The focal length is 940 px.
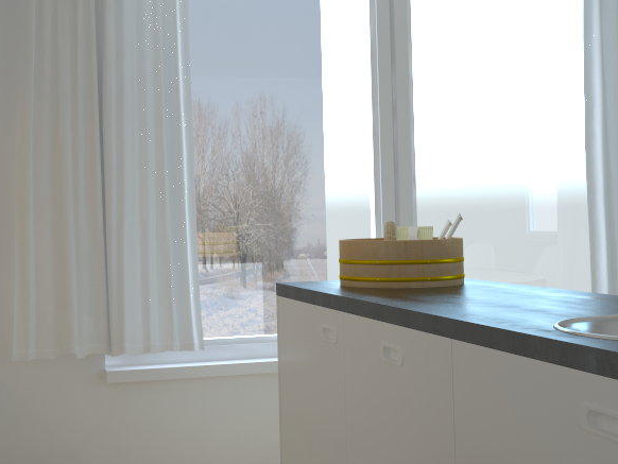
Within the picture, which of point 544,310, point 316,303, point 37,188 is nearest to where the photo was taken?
point 544,310

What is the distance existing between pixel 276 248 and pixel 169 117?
0.78m

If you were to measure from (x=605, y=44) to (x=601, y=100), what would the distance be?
29cm

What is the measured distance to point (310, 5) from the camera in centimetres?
427

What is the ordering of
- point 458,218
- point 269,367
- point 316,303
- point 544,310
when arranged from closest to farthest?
point 544,310
point 316,303
point 458,218
point 269,367

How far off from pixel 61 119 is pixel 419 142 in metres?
1.69

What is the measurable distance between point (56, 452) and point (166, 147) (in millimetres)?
1338

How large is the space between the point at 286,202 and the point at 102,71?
101cm

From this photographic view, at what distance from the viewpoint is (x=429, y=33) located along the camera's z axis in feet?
14.7

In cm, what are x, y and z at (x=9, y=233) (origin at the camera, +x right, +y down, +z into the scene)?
(-123, 1, 376)

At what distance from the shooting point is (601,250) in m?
4.58

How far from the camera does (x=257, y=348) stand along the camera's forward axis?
13.7 ft

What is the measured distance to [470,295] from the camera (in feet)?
8.05

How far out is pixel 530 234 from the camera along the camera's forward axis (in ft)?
15.2

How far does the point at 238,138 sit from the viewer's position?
4170 mm

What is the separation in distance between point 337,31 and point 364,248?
1.82 m

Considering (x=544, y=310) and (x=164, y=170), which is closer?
(x=544, y=310)

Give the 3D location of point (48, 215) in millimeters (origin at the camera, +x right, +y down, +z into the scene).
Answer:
(-1058, -68, 3744)

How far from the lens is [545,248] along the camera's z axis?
4672 mm

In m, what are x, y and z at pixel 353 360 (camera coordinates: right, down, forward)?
(0.11, 0.33, 2.44)

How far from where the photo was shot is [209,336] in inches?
163

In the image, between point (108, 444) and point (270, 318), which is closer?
point (108, 444)

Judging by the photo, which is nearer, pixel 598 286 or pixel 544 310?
pixel 544 310
